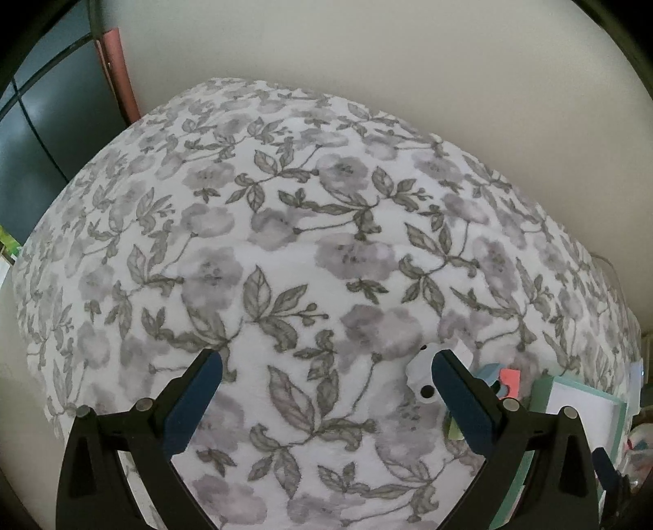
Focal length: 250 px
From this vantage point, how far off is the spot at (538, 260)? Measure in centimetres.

24.2 cm.

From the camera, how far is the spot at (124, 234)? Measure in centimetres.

The spot at (124, 234) sits about 23.0 cm away.

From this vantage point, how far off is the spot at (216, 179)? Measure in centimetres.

I'd estimate 26.8 cm.

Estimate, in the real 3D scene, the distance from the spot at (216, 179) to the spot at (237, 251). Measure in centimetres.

Around 11.6 cm, point to point.

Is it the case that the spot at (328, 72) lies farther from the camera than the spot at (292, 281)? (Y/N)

Y

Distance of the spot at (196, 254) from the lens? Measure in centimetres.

It's roughly 22.2 cm from the lens.

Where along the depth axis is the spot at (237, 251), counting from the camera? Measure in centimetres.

It's about 22.5 cm away.

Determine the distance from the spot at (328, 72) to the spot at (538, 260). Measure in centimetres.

I'd say 47.2 cm.

